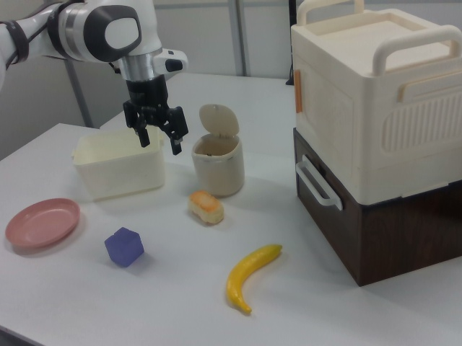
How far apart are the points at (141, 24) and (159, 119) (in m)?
0.188
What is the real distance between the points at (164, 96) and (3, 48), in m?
0.288
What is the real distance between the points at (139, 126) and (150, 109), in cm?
5.5
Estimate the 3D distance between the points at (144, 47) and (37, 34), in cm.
17.8
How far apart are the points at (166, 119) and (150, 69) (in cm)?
11.5
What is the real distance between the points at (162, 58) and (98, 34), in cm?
14.3
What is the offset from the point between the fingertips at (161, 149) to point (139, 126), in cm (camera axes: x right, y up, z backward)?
-4.1, 4.7, 2.4
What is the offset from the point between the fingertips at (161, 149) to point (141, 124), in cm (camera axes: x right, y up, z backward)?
-3.7, 5.1, 2.6
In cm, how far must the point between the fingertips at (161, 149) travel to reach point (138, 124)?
7.2
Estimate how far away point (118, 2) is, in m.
0.725
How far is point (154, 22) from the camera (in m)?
0.793
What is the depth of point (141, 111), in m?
0.896
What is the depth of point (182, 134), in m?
0.873
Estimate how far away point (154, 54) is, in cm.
80.5
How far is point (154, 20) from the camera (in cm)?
79.0
